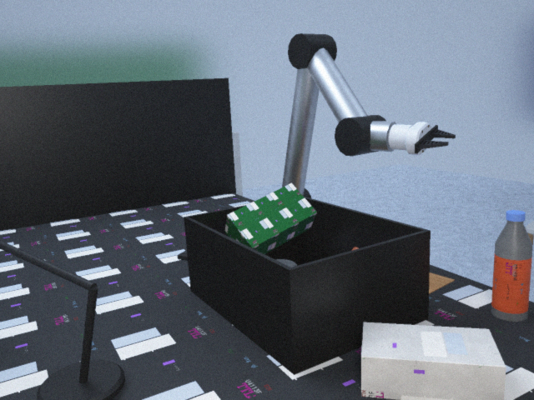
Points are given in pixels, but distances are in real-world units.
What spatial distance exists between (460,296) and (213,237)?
51.1 cm

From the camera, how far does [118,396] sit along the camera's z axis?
0.710 metres

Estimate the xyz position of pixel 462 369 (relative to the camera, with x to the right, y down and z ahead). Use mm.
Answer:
(257, 223, 638)

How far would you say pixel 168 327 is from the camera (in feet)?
2.994

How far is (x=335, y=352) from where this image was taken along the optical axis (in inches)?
30.62

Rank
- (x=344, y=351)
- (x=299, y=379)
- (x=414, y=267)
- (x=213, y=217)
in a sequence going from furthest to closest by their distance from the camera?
(x=213, y=217), (x=414, y=267), (x=344, y=351), (x=299, y=379)

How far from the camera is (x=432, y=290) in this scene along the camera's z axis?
1007mm

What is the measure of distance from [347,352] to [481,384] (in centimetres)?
21.7

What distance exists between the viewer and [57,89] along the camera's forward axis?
1.671 metres

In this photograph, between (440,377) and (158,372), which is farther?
(158,372)

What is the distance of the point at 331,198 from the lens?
16.943 feet

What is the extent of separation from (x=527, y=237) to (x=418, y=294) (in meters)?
0.211

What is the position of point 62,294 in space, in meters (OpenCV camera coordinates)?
(-0.461, 0.213, 1.091)

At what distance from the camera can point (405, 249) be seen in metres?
0.825

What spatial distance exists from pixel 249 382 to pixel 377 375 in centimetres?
19.1

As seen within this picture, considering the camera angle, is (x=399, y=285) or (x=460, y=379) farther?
(x=399, y=285)

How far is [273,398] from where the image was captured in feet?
2.249
